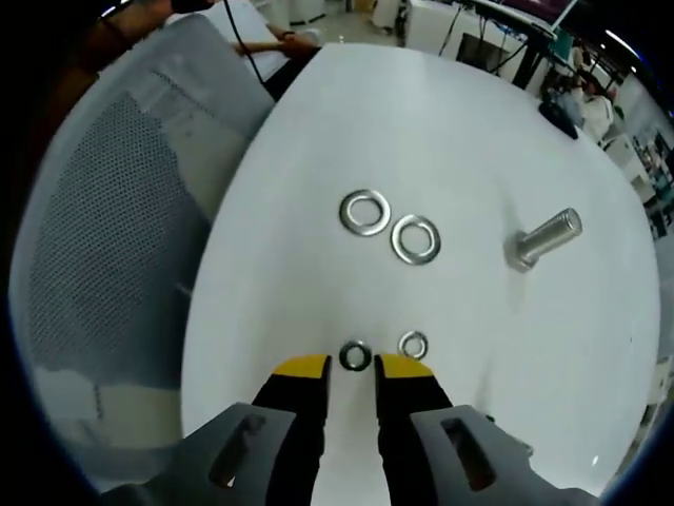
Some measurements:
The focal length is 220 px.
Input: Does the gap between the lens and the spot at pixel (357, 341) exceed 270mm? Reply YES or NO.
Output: NO
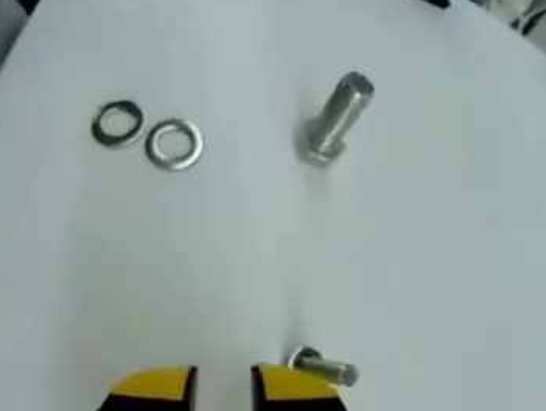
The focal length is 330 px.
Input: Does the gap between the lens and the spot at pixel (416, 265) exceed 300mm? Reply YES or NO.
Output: NO
